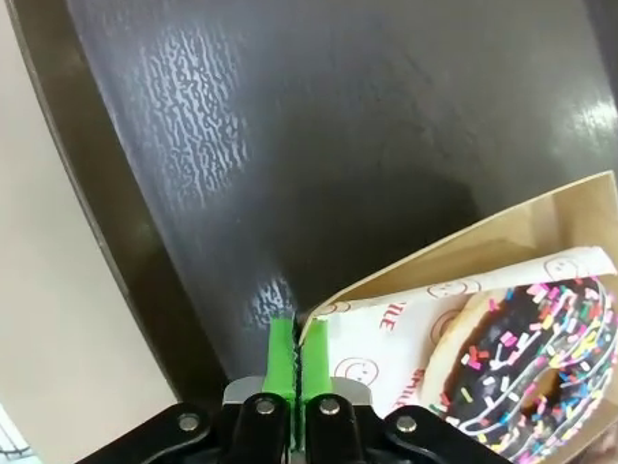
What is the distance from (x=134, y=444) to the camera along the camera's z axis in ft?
0.29

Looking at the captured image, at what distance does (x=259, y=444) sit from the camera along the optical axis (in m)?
0.09

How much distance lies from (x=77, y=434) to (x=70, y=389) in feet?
0.20

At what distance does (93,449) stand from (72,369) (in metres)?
0.11

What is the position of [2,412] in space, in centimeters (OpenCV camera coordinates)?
(-45.9, 27.9, 61.2)

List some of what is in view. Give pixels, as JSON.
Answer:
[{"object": "donut", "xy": [528, 348]}]

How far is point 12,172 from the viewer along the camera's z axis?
1.300 ft

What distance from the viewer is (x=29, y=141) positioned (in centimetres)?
39.2

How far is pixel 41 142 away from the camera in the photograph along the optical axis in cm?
39.3

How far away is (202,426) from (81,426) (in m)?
0.47

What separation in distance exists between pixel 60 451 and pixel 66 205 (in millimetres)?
288

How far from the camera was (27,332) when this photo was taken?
435 mm

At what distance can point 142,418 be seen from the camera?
0.47m

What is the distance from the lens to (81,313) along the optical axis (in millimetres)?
437

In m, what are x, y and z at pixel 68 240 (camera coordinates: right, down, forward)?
(-0.221, 0.009, 0.419)
